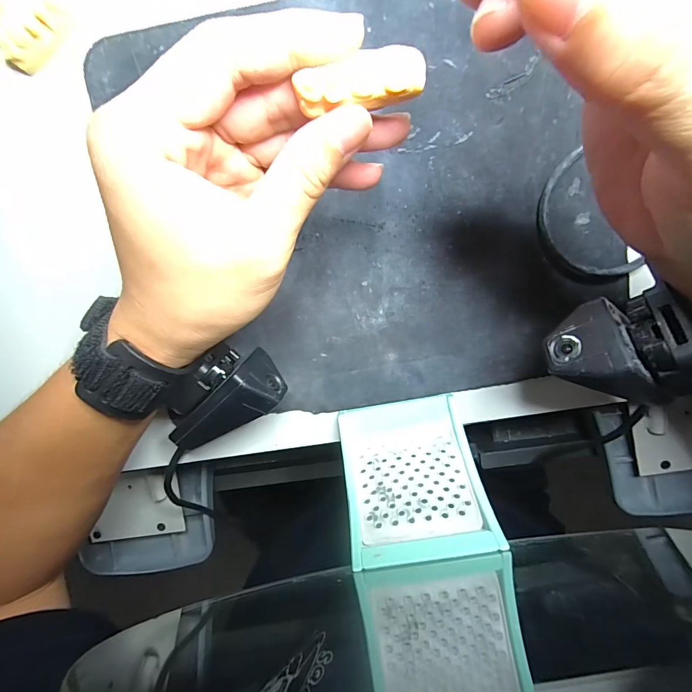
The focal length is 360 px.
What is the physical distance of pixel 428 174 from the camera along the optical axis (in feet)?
0.701

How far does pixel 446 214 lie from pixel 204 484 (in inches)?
11.57

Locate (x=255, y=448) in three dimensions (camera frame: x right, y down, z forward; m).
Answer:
(-0.061, 0.069, 0.242)

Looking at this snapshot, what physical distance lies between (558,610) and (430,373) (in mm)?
242

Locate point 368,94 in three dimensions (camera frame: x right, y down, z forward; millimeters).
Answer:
(7, -81, 115)

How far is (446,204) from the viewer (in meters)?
0.215

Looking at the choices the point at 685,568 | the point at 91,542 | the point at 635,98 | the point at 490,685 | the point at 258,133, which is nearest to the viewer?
the point at 635,98

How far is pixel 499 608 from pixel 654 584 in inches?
7.20

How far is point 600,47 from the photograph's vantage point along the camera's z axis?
0.066 m

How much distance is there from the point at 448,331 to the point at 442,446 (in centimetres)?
7.1

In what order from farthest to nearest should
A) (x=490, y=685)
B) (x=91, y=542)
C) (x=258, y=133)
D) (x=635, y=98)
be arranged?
(x=91, y=542), (x=490, y=685), (x=258, y=133), (x=635, y=98)

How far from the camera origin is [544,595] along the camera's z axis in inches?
11.90

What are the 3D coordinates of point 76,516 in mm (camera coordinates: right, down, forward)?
(-159, 101, 211)

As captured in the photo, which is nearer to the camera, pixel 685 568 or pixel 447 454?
pixel 447 454

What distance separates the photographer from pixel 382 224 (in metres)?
0.218

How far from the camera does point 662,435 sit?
293 millimetres

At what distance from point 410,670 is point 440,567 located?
0.053 meters

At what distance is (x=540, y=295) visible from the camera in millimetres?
221

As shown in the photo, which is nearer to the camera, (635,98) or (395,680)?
(635,98)

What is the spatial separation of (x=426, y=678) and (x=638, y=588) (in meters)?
0.204

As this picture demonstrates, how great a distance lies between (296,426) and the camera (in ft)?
0.789

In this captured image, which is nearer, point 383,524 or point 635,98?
point 635,98

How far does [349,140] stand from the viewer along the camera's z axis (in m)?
0.123
